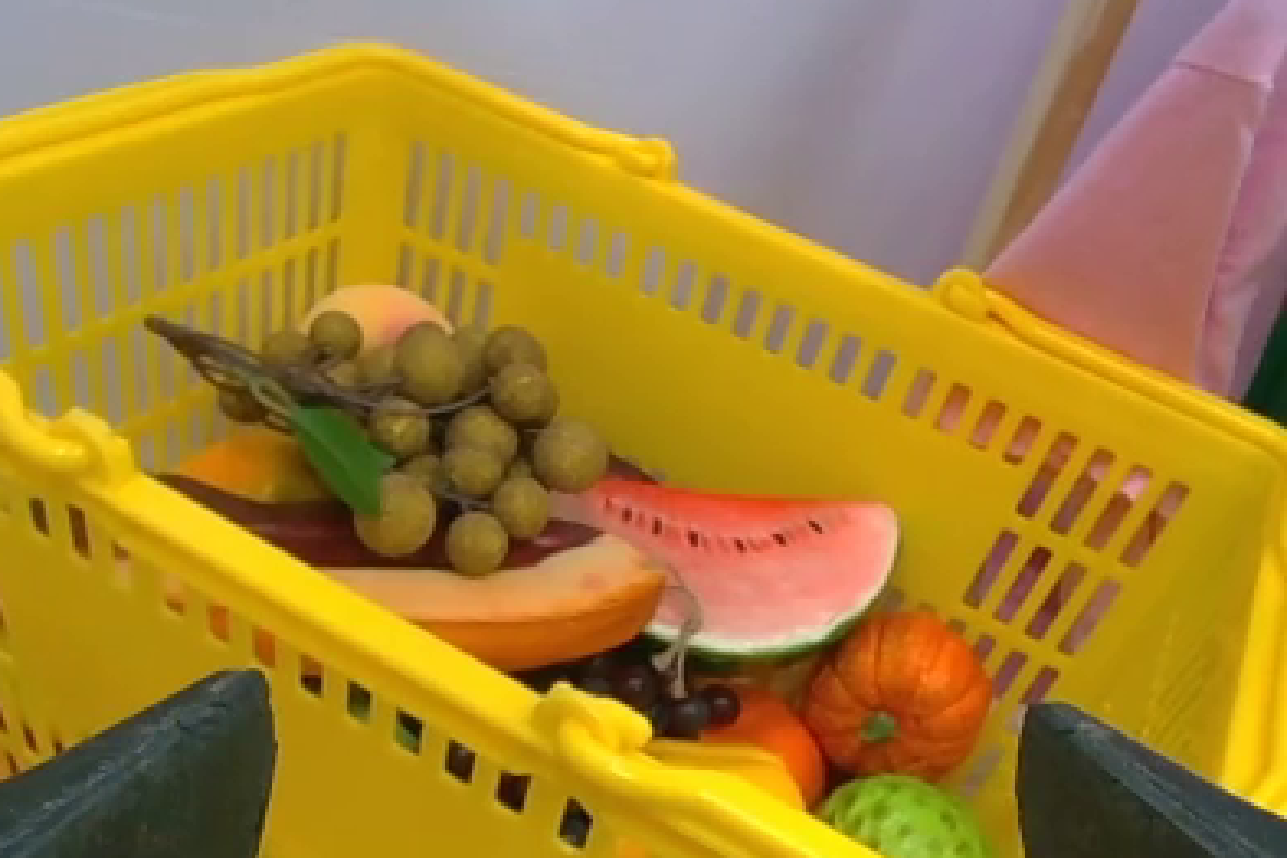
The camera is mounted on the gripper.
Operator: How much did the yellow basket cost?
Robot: I can't tell the basket's price from a photo.
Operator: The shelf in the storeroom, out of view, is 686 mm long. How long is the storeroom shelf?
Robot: It's 686 mm long.
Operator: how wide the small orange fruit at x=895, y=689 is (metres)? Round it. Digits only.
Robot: 0.08
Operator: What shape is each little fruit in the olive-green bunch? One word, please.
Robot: Round
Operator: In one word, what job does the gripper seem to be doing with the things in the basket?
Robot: Picking
